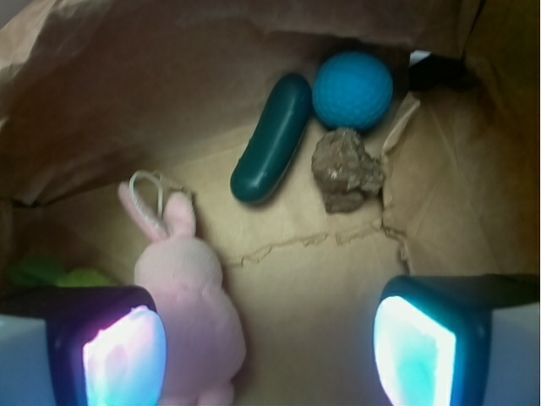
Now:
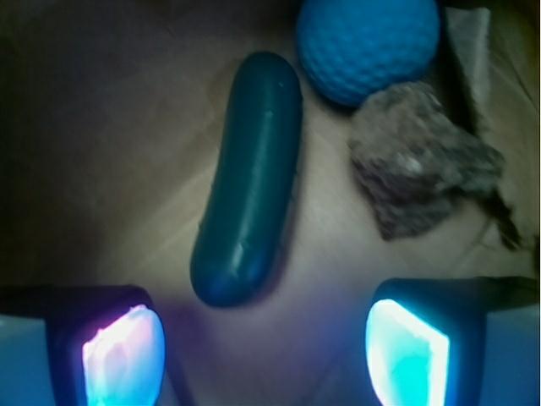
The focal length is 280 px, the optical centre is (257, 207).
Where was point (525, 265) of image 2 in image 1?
[390, 247]
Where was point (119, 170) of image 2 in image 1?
[203, 107]
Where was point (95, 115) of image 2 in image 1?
[204, 75]
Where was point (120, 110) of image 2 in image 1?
[217, 77]
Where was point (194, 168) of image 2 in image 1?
[241, 122]
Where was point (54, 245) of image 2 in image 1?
[154, 132]
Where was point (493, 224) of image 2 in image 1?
[382, 218]
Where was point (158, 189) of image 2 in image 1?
[218, 126]
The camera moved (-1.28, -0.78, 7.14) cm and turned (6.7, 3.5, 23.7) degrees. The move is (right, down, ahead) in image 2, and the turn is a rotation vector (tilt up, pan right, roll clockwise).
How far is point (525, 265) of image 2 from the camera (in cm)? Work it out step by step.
Same point in image 1: (390, 247)
Lens distortion: too large to triangulate
Depth by eye ≈ 7.5 cm
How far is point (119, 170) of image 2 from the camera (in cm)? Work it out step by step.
Same point in image 1: (203, 107)
Lens distortion: small
Without the rotation = (203, 107) rotated by (-6.7, -3.5, -23.7) degrees = (158, 173)
Disparity in x = 158 − 119 = 39 px
Pixels from centre = 158 − 257 = -99 px
Depth = (focal length × move right − pixels from centre × move ahead) ÷ disparity = (280 × (-1.28) − (-99) × 7.14) ÷ 39 = (-358.4 − (-706.86)) ÷ 39 = 348.46 ÷ 39 = 8.9 cm
